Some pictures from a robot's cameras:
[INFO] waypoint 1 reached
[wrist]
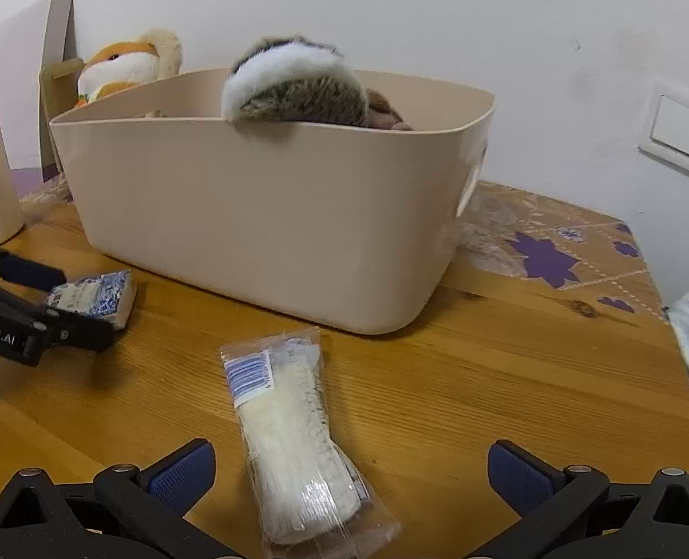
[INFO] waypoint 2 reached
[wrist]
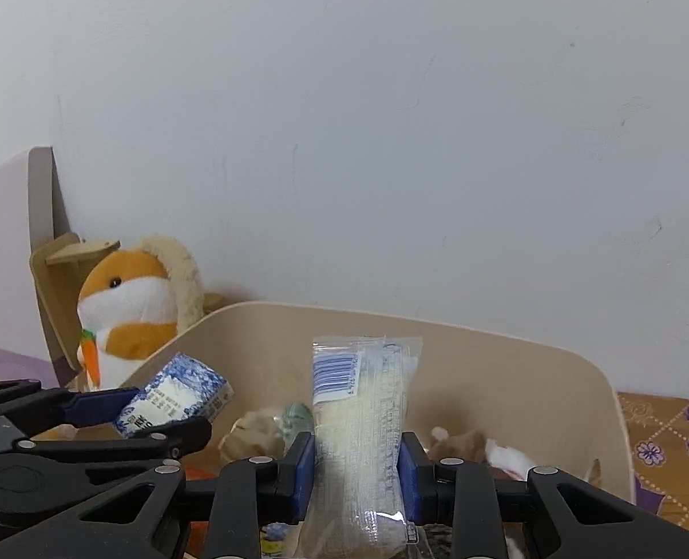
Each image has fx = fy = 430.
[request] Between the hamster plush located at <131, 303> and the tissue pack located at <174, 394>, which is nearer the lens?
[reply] The tissue pack.
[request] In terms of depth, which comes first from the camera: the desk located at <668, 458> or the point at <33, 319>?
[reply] The desk located at <668, 458>.
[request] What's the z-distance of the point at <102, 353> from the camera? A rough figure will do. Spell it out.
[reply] Thirty-two centimetres.
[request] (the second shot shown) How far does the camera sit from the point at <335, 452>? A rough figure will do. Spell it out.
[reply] Thirteen centimetres.
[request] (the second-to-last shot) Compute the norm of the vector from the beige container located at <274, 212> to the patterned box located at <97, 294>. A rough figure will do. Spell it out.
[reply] Fourteen centimetres.
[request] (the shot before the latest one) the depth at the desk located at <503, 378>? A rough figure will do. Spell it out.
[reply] Twenty-one centimetres.
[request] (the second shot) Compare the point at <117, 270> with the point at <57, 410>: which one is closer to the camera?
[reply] The point at <57, 410>.
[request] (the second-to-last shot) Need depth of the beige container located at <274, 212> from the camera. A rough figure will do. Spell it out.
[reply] Twenty centimetres.
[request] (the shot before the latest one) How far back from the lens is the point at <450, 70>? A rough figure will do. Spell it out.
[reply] Forty-one centimetres.
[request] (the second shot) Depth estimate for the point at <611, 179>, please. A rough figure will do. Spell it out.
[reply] Thirty-one centimetres.
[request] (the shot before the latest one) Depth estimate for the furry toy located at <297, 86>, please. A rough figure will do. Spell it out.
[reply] Fifteen centimetres.
